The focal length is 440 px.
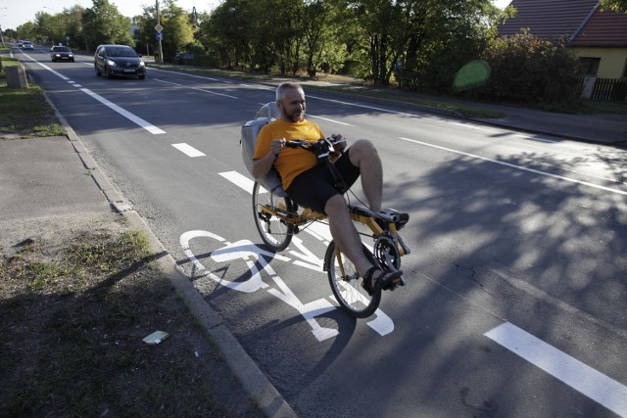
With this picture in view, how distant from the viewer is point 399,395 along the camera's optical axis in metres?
2.60

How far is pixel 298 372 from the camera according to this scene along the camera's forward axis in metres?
2.78

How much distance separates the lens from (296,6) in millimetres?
31156

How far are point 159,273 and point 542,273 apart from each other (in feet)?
11.0

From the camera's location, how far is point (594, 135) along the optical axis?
11742 mm

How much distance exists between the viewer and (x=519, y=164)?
8.05 metres

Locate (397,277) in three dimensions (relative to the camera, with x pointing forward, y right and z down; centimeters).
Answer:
(280, 53, 43)

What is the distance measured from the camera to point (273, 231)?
4.48 metres

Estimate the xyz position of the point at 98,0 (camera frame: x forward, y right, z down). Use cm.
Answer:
(7306, -3544, -3439)

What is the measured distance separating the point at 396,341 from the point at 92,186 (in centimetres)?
459

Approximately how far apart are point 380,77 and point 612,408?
23864 millimetres

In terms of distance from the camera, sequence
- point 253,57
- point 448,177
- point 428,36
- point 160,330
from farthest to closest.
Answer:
1. point 253,57
2. point 428,36
3. point 448,177
4. point 160,330

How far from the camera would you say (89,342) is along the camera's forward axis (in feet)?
9.06

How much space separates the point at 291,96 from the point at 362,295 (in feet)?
5.72

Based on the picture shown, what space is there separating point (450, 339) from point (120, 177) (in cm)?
540

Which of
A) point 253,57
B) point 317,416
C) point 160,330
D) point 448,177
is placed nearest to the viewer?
point 317,416

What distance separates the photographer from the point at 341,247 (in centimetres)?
311

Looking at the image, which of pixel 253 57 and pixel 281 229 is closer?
pixel 281 229

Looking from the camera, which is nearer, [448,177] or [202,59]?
[448,177]

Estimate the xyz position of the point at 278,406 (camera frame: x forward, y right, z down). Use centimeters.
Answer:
(238, -19, 106)

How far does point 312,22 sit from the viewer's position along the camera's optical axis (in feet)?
102

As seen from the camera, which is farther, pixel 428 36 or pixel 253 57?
pixel 253 57

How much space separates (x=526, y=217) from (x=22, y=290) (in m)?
5.17
